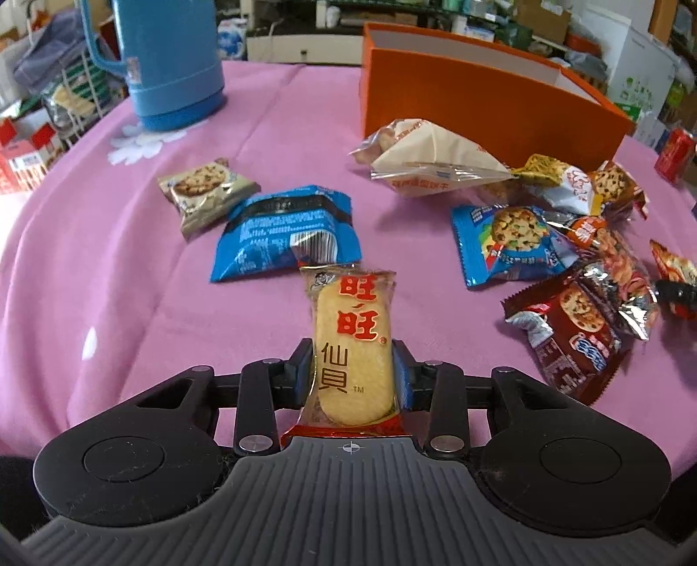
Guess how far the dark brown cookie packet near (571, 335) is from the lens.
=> approximately 15 centimetres
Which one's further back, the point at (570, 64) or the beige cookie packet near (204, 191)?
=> the point at (570, 64)
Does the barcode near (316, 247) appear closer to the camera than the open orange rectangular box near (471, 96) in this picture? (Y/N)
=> Y
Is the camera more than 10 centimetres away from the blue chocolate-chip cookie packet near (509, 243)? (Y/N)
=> Y
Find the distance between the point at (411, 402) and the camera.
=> approximately 10 centimetres
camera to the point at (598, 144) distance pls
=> approximately 25 centimetres
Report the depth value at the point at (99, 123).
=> approximately 36 centimetres
